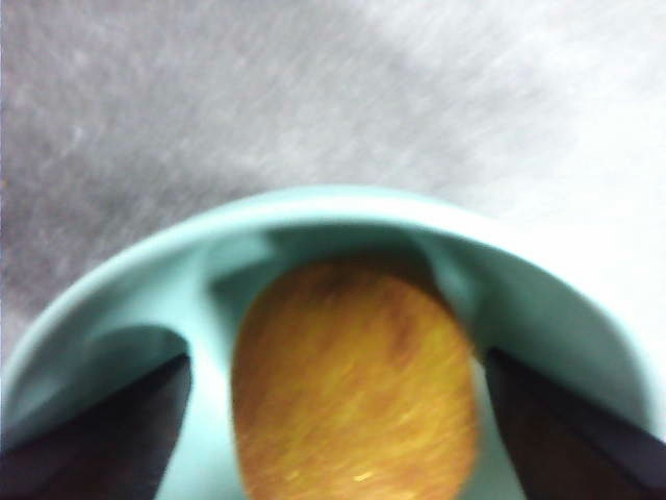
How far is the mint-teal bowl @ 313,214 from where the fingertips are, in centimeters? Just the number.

6.2

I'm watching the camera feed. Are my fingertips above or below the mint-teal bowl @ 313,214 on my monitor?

below

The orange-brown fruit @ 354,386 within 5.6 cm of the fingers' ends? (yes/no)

yes

